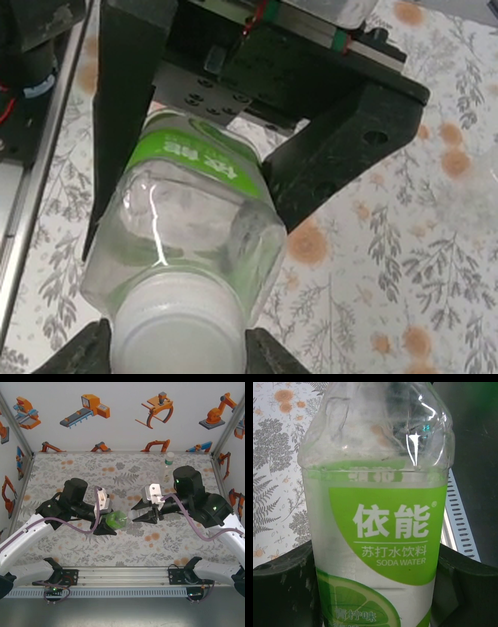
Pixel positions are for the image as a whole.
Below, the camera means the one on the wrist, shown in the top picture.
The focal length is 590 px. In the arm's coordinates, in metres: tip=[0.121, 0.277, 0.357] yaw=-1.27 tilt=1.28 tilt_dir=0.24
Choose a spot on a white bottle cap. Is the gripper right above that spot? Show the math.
White bottle cap: at (177, 339)
Going straight down, the gripper lands at: (175, 339)
Offset right in the picture ≈ -0.002 m
Offset up in the picture ≈ -0.004 m
Picture right, in the arm's axes = (cos(yaw), sin(yaw)) = (cos(-1.27), sin(-1.27)) = (0.296, -0.955)
Picture up, in the arm's axes = (-sin(yaw), cos(yaw)) = (0.955, 0.296)
Move = offset right × picture right + offset up × picture up = -0.002 × (0.296, -0.955) + (-0.004) × (0.955, 0.296) = (-0.004, 0.001) m
Target = tip + move = (0.121, 0.277) + (-0.004, 0.001) = (0.117, 0.278) m
Length of the move = √((-0.004)² + 0.001²) = 0.004 m
Lined up (within 0.02 m)? 0.004 < 0.02, so yes
